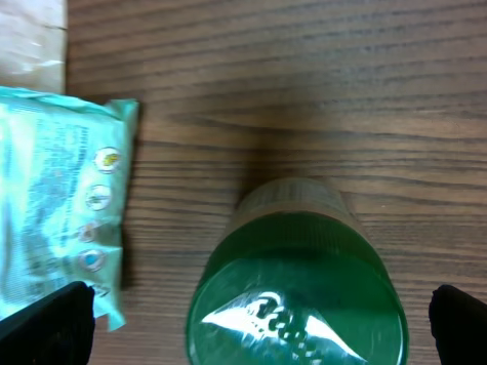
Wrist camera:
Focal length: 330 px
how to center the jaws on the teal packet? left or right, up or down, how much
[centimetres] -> 9.4 centimeters to the left, 2.9 centimeters up
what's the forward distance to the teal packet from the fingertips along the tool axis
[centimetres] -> 5.4 centimeters
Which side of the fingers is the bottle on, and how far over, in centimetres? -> 0.7 centimeters to the right
